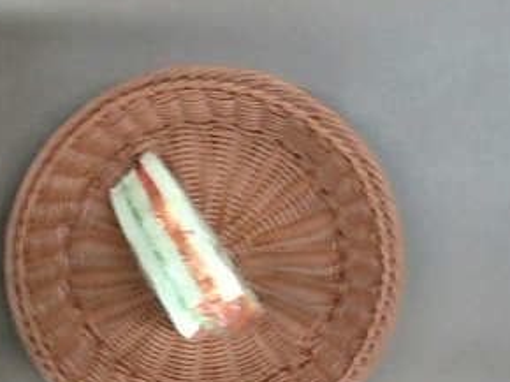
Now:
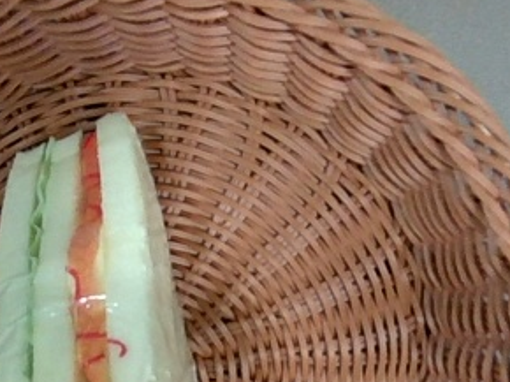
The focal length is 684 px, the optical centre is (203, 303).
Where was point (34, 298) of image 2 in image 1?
[149, 233]
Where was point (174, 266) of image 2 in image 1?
[198, 211]
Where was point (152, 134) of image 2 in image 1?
[163, 157]
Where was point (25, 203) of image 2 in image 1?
[126, 205]
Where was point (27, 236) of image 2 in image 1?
[134, 215]
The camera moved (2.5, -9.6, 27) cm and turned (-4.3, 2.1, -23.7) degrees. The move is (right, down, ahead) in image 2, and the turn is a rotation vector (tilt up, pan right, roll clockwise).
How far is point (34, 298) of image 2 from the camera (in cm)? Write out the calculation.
Match in image 1: (149, 233)
Lens distortion: small
Corrected for the turn = (149, 233) rotated by (4.3, -2.1, 23.7) degrees = (167, 161)
Parallax in y = 161 - 298 = -137 px
Pixels from centre = 161 - 303 = -142 px
Depth = (focal length * move down - pixels from centre * move ahead) / parallax = (684 * (-9.6) - (-142) * 27) / (-137) = (-6566.4 - (-3834)) / (-137) = -2732.4 / (-137) = 19.9 cm
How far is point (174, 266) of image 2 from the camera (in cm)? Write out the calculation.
Match in image 1: (198, 211)
Lens distortion: small
Corrected for the turn = (198, 211) rotated by (4.3, -2.1, 23.7) degrees = (222, 160)
Parallax in y = 160 - 266 = -106 px
Pixels from centre = 160 - 303 = -143 px
Depth = (focal length * move down - pixels from centre * move ahead) / parallax = (684 * (-9.6) - (-143) * 27) / (-106) = (-6566.4 - (-3861)) / (-106) = -2705.4 / (-106) = 25.5 cm
